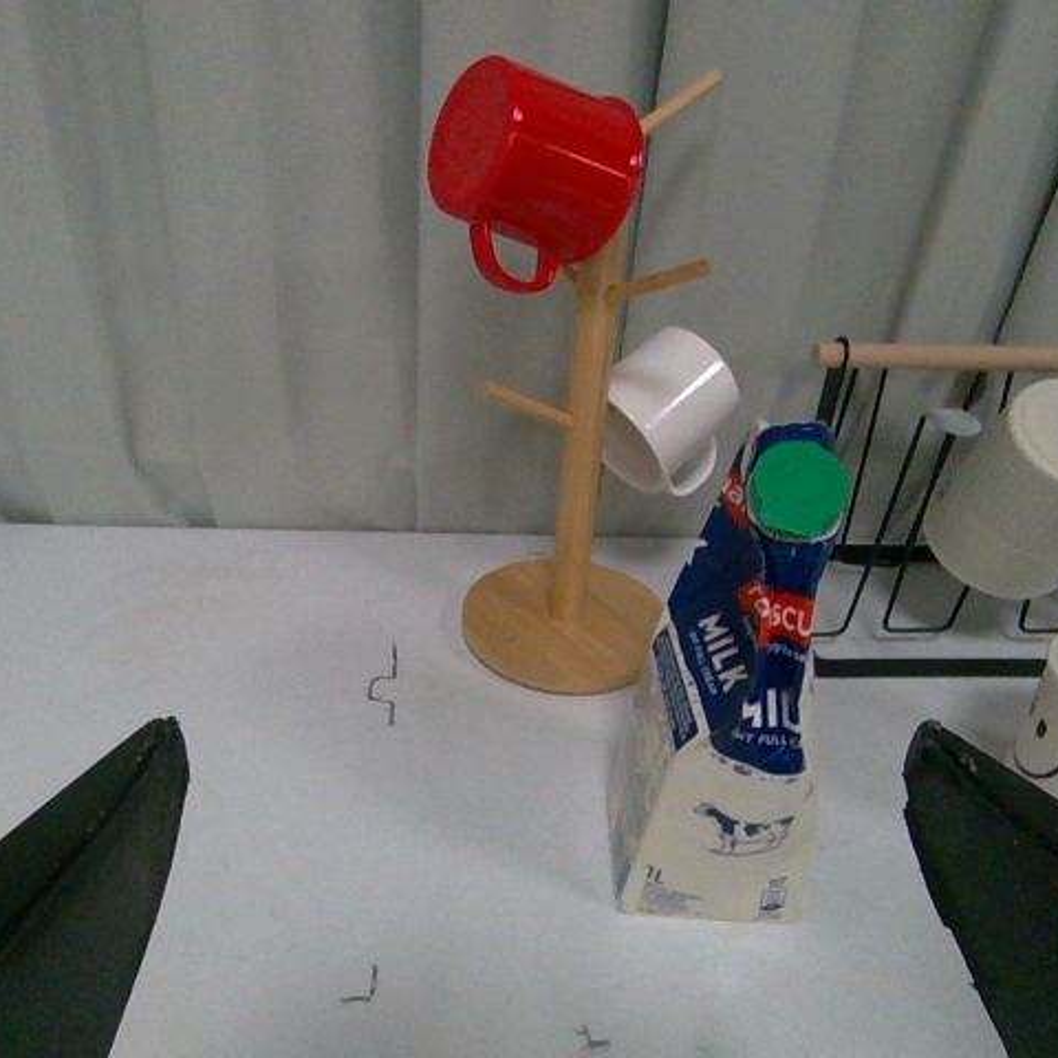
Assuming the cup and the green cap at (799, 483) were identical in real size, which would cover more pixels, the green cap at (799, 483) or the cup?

the green cap

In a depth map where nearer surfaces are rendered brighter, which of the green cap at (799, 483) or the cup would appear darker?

the cup

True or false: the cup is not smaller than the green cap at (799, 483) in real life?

true

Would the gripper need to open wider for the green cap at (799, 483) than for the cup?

no

